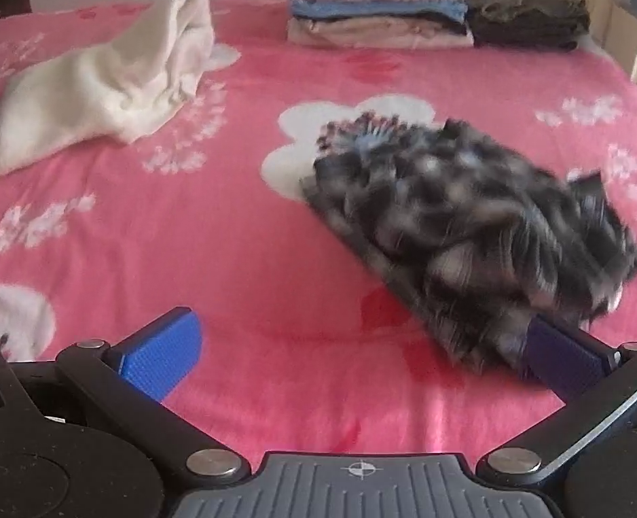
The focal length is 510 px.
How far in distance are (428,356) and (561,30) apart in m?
0.788

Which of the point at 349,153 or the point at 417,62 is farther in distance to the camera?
the point at 417,62

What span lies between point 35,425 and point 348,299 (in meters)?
0.414

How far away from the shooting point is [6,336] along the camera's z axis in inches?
16.91

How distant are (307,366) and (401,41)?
0.673 m

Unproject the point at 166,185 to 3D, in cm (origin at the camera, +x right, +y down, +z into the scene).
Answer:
(-18.1, -8.4, 58.5)

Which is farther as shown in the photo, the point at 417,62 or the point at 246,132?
the point at 417,62

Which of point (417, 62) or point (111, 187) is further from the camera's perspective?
point (417, 62)

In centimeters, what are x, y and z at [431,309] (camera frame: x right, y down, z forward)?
(10.1, 4.6, 45.2)

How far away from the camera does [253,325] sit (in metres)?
0.454

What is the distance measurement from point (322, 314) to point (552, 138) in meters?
0.443

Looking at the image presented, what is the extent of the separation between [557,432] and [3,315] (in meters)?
0.517

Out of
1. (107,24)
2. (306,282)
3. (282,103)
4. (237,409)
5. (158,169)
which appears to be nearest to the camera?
(237,409)

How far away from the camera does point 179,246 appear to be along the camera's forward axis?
1.702 feet

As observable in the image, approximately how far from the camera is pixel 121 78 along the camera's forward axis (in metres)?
0.628

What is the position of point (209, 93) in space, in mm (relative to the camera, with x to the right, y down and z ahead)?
(-172, -250, 749)

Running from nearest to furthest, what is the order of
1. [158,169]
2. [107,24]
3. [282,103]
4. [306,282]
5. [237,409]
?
[237,409] < [306,282] < [158,169] < [282,103] < [107,24]

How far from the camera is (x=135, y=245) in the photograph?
20.34 inches

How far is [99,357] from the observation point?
3.85 inches

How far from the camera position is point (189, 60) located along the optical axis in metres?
0.702

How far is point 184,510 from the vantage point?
0.196ft

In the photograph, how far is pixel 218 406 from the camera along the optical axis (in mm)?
397

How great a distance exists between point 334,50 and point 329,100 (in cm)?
18.3
